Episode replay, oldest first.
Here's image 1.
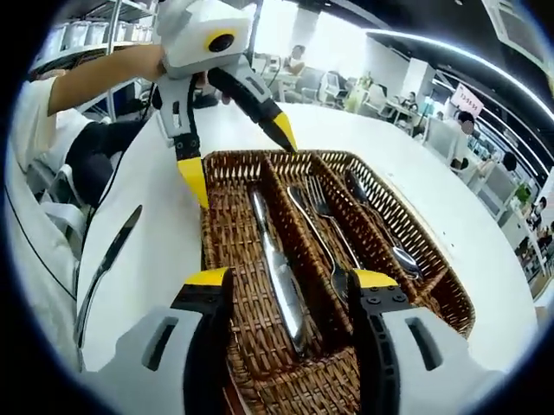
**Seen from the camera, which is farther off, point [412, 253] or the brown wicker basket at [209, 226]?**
point [412, 253]

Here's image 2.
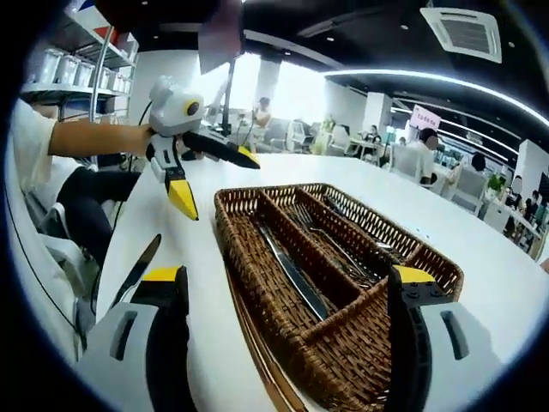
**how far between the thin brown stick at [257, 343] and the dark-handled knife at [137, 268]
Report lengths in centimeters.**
17.2

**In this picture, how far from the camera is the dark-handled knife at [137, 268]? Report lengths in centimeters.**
15.9

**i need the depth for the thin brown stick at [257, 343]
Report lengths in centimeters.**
12.1

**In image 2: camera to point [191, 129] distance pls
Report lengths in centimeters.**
24.1

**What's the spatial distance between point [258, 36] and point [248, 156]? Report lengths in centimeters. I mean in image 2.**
399.4

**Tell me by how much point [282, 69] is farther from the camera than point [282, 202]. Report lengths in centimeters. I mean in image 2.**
337.8

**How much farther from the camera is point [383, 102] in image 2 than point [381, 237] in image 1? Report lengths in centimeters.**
412.2

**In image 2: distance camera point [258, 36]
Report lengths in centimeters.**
270.0

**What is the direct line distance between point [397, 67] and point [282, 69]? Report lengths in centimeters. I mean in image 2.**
271.9

